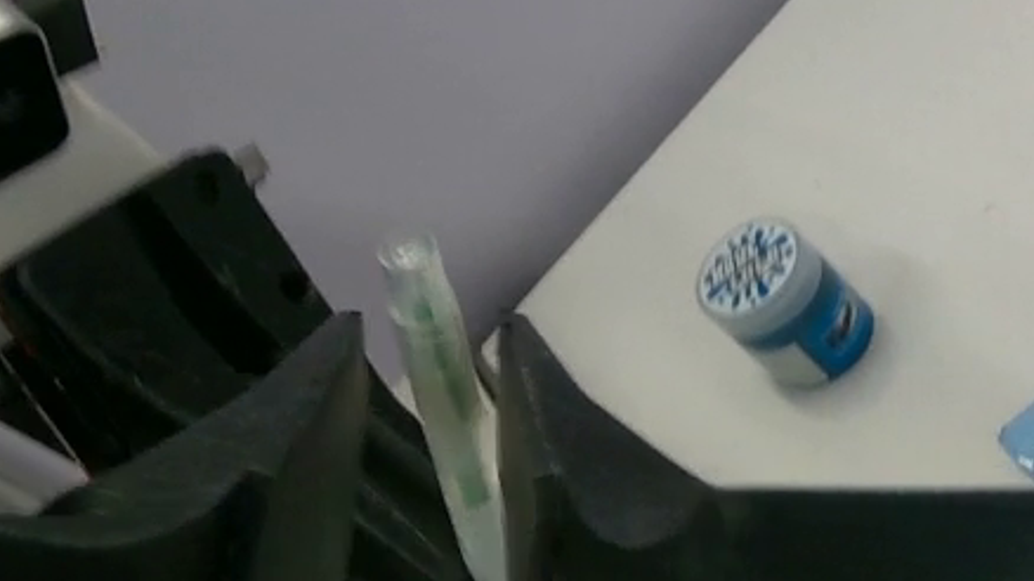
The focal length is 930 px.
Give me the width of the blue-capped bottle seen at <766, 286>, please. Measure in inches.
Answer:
2.3 in
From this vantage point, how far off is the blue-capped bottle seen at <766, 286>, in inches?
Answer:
18.1 in
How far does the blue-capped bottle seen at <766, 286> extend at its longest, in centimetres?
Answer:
9.1 cm
